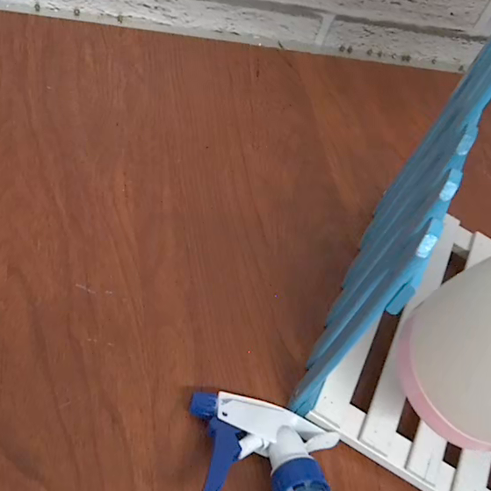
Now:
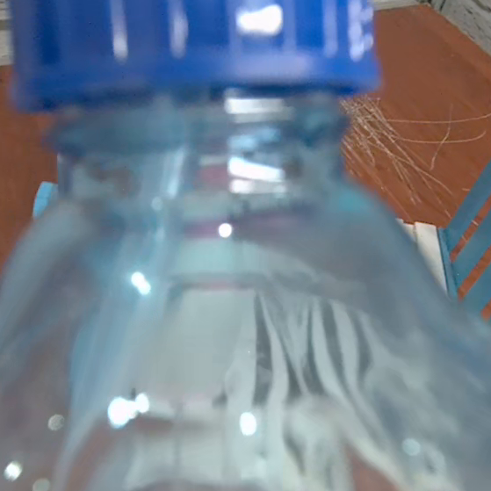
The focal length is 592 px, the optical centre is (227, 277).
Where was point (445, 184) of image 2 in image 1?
out of view
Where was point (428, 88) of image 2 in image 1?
out of view
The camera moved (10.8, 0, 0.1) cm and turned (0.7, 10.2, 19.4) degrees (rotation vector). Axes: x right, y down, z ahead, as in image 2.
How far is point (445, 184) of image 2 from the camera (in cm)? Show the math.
Same point in image 1: out of view, so can't triangulate
Depth: about 57.4 cm
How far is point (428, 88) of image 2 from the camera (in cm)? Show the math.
Same point in image 1: out of view, so can't triangulate
Depth: about 66.9 cm
